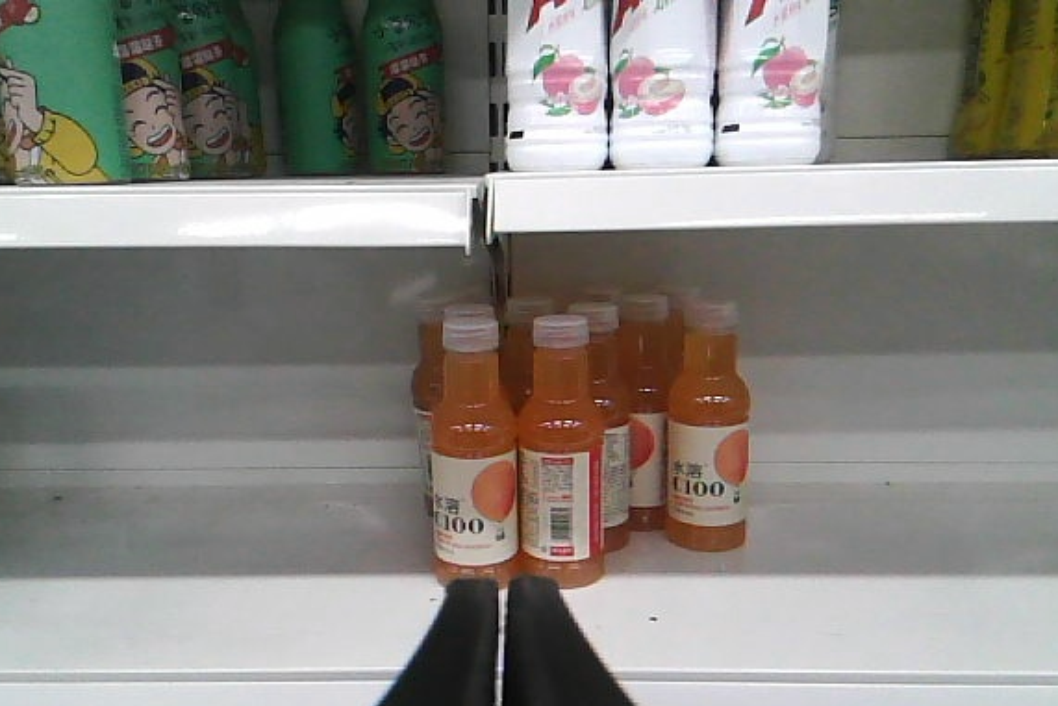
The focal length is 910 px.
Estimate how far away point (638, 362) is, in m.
0.747
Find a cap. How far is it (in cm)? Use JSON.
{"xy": [554, 332], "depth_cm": 63.9}
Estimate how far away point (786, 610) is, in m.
0.635
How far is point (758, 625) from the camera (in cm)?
61.6
